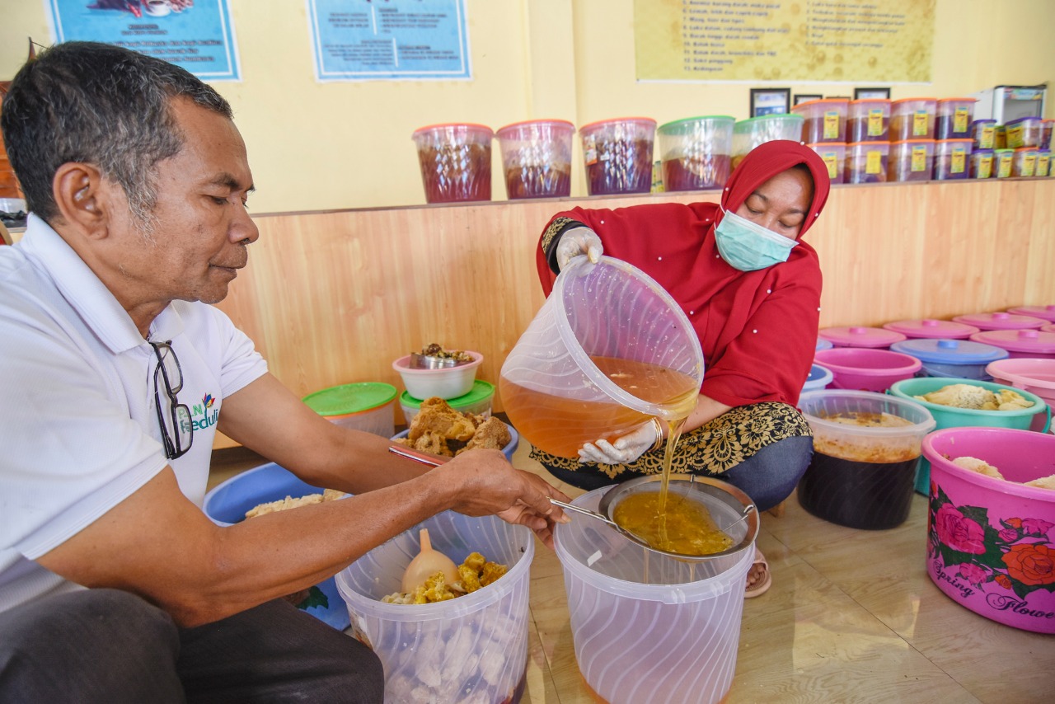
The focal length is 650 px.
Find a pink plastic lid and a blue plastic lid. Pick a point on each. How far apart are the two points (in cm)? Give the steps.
Pink plastic lid: at (931, 328), depth ≈ 235.9 cm
Blue plastic lid: at (949, 350), depth ≈ 208.7 cm
Offset across the image ≈ 13.7 cm
Depth offset = 235.9 - 208.7 = 27.2 cm
Straight-line distance = √(offset across the image² + depth offset²) = √(13.7² + 27.2²) = 30.5 cm
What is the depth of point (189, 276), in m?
0.971
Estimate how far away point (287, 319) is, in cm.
209.9
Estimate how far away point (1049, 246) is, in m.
2.774
